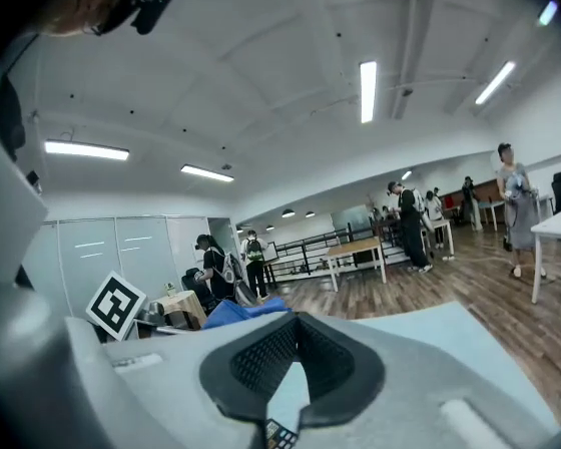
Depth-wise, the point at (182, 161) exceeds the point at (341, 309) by 1.38 m.
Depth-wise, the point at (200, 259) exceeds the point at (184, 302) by 1.62 m.
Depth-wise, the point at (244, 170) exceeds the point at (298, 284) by 0.80 m.
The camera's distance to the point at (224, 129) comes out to 2.87 m.
